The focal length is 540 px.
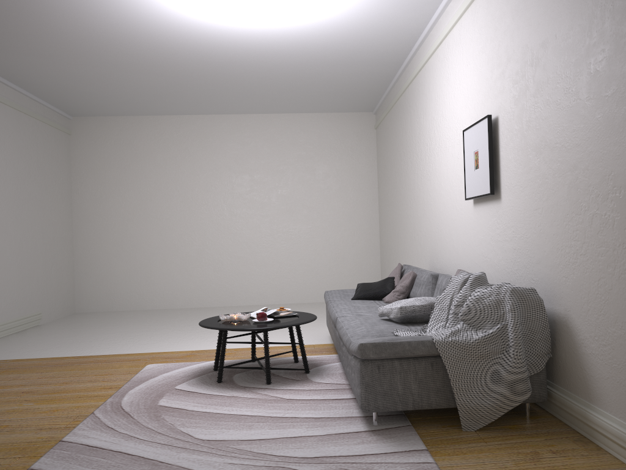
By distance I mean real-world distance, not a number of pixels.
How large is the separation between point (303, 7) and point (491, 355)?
3599 mm

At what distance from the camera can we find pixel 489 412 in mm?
2914

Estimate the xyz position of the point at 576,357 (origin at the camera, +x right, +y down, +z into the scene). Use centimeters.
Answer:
(130, 65, 290)

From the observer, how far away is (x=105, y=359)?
512 cm

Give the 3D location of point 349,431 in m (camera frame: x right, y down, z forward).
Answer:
(0.08, 1.07, 2.96)

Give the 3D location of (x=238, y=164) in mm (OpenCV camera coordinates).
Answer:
(-1613, -1186, 9102)

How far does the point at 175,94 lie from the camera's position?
7.77m

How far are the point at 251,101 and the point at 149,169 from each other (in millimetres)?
2136

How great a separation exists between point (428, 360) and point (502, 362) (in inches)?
15.7

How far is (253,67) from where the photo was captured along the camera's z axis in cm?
665

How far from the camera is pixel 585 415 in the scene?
2.77m

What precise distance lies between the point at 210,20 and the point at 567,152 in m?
3.72

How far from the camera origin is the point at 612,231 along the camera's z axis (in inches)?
100.0

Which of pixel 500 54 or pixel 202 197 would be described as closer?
pixel 500 54

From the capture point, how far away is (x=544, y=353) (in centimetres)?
306

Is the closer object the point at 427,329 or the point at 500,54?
the point at 427,329

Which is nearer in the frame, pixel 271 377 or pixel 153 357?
pixel 271 377

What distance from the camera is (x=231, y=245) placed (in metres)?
9.08

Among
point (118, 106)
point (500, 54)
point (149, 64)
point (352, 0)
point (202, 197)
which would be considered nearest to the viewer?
point (500, 54)

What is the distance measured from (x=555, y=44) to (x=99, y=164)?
7807mm

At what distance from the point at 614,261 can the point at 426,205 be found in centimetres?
352

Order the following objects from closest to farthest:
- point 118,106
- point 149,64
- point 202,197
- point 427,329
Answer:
point 427,329 → point 149,64 → point 118,106 → point 202,197

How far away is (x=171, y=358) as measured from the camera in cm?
507
